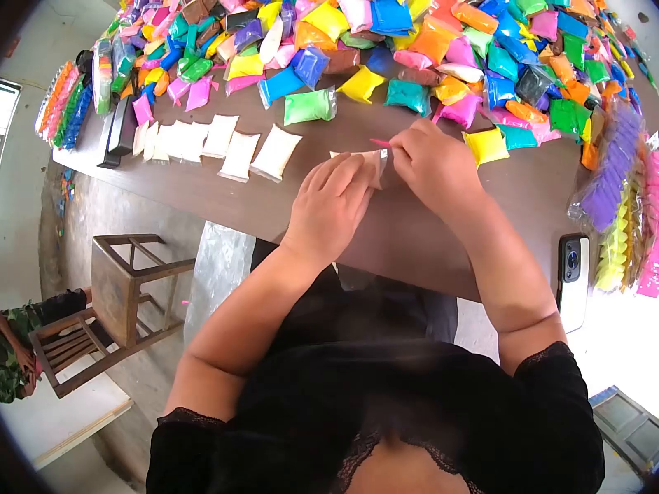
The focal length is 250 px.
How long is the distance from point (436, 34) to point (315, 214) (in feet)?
0.943

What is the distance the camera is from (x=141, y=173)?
401 millimetres

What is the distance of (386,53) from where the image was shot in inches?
11.03

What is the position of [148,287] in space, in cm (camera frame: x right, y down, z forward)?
(-105.4, 24.2, 118.1)

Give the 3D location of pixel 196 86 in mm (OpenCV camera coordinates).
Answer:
(-245, -282, 340)

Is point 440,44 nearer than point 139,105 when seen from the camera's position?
Yes

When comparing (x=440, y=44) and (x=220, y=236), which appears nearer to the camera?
(x=440, y=44)

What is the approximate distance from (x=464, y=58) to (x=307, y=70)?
0.224 m

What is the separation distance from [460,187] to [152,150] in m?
0.510

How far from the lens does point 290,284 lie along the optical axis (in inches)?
11.38

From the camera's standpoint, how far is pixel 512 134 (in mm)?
265

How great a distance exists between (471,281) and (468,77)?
0.287 meters

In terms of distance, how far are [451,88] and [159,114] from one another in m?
0.532

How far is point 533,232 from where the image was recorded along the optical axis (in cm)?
28.5

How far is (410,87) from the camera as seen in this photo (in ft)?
0.925

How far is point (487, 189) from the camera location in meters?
0.295

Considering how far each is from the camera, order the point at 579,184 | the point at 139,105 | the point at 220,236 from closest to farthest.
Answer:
the point at 579,184 → the point at 139,105 → the point at 220,236

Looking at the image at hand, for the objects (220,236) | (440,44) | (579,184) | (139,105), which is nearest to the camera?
(440,44)

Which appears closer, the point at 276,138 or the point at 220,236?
the point at 276,138

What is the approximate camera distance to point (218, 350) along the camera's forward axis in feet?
0.836

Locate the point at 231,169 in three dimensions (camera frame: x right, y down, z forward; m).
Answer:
(-0.149, -0.114, 0.346)

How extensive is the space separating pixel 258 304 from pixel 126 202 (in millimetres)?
1513

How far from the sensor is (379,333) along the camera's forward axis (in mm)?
314
